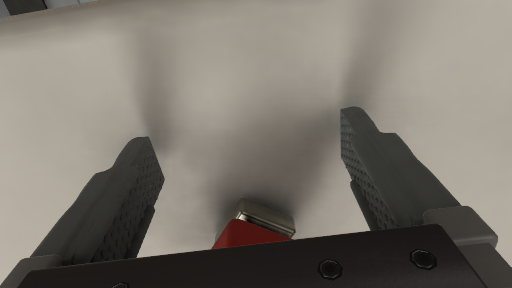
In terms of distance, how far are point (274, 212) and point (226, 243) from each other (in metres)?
0.051

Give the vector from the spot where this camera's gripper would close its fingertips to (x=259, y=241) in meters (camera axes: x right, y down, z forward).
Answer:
(0.006, 0.047, -0.006)

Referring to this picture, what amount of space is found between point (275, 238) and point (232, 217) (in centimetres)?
3.5

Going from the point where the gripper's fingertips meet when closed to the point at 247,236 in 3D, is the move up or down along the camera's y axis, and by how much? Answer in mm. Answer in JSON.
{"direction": "down", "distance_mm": 44}

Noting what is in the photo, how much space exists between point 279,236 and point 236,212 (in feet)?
0.104

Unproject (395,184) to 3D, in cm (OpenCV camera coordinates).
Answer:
(4.3, 1.2, 9.1)

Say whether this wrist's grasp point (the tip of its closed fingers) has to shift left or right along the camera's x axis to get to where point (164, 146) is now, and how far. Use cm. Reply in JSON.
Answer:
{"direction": "left", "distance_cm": 4.7}

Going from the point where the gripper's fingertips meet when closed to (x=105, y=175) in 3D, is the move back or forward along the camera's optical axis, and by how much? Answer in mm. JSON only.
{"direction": "back", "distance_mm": 33}

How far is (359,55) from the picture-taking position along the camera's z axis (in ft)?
0.468

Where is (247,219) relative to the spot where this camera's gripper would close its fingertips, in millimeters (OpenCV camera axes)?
(0, 44, 22)

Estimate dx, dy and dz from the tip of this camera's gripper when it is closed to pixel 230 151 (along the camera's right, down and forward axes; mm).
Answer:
(-10, 3, 15)

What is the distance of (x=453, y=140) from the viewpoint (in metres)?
0.167

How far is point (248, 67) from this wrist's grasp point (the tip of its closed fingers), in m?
0.039

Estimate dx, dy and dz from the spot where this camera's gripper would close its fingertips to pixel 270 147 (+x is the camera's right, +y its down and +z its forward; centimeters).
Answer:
(1.3, 0.1, 1.4)

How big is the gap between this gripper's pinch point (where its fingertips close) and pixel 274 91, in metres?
0.031

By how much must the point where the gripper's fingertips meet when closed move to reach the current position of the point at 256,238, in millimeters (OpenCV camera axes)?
(5, 46, -5)

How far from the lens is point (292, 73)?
0.147m

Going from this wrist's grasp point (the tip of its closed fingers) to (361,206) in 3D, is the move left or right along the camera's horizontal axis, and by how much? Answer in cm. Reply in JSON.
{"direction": "right", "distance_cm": 4.7}

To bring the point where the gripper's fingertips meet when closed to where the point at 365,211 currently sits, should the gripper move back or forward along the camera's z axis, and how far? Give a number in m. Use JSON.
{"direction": "back", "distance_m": 0.038}

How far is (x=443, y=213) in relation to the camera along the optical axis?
0.076 metres
